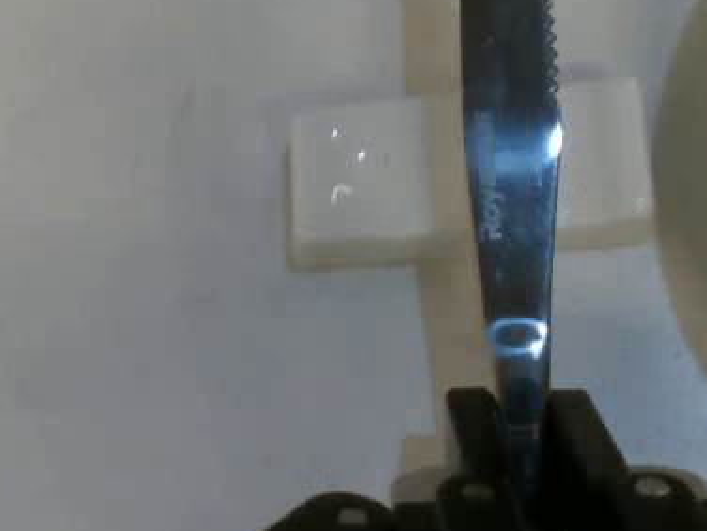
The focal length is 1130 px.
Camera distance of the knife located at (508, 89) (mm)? 167 mm
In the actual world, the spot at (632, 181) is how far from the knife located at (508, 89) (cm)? 7.6 cm
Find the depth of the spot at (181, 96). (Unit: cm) 27.1 cm
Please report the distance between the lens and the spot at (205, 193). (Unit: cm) 26.5 cm
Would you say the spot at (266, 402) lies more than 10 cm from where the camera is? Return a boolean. true
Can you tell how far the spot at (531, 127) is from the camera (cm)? 16.8 cm
